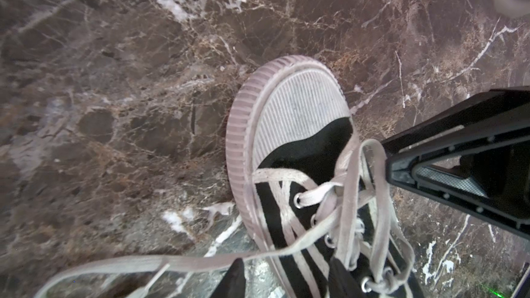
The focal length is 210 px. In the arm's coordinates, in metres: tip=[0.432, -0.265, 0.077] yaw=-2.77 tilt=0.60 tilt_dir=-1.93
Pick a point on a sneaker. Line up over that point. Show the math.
Sneaker: at (313, 198)
Going straight down, the gripper lands at: (259, 240)
Offset right in the image ≈ 0.029 m
Offset up in the image ≈ 0.025 m
Image right, in the arm's axes = (cos(yaw), sin(yaw)) = (cos(-2.77), sin(-2.77)) = (-0.932, -0.363)
Image up, in the arm's axes = (-sin(yaw), cos(yaw)) = (0.363, -0.932)
Move = offset right · image right + offset up · image up = 0.029 · (-0.932, -0.363) + 0.025 · (0.363, -0.932) = (-0.018, -0.034) m
Target = tip + move = (0.432, -0.265) + (-0.018, -0.034) = (0.414, -0.299) m
Length of the move = √((-0.018)² + (-0.034)²) = 0.038 m
Already lined up (within 0.02 m)? 0.038 ≥ 0.02, so no
